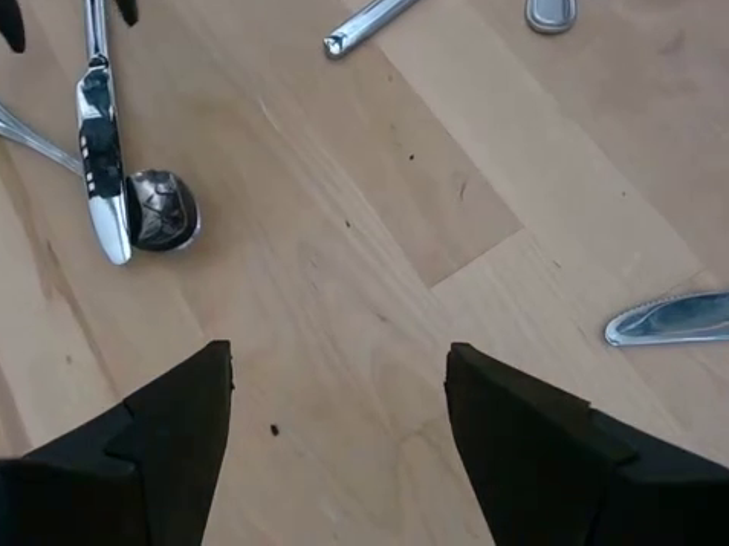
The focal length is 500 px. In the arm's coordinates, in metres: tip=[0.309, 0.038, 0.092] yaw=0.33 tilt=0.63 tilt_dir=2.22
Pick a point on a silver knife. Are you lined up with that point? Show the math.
Silver knife: at (722, 315)
Going straight down, the gripper lands at: (375, 372)
Error right in the image ≈ 0.130 m
Error up in the image ≈ 0.020 m
Image right, in the arm's axes = (cos(yaw), sin(yaw)) = (cos(0.33), sin(0.33)) = (0.946, 0.324)
Image up, in the arm's axes = (-sin(yaw), cos(yaw)) = (-0.324, 0.946)
Move = error right * image right + error up * image up = 0.130 * (0.946, 0.324) + 0.020 * (-0.324, 0.946) = (0.116, 0.061) m
New position = tip + move = (0.309, 0.038) + (0.116, 0.061) = (0.425, 0.099) m
Distance to move = sqrt(0.116^2 + 0.061^2) = 0.131 m
Lined up (within 0.02 m)? 0.131 >= 0.02, so no
